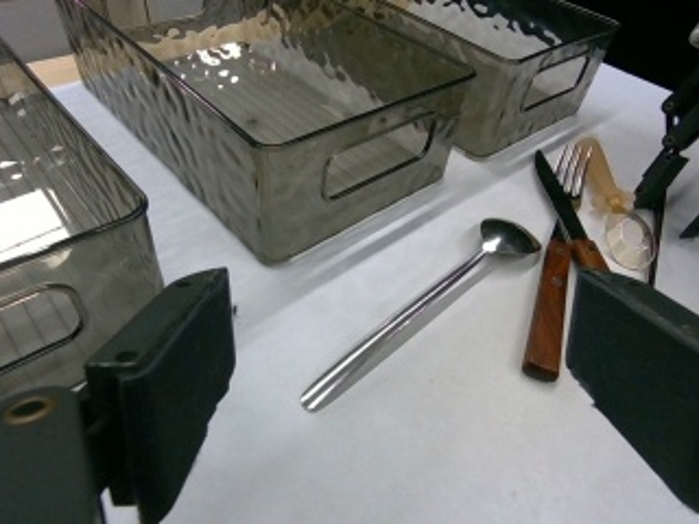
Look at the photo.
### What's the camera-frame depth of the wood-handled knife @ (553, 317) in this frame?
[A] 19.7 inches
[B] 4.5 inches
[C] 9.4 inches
C

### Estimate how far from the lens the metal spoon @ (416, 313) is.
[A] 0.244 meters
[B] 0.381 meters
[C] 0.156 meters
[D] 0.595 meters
A

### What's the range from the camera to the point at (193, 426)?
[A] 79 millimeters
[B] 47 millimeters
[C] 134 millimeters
A

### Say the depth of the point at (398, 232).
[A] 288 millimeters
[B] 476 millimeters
A

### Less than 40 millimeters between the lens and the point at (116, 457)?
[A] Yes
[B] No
B

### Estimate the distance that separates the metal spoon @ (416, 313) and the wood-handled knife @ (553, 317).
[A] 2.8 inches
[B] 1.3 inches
A

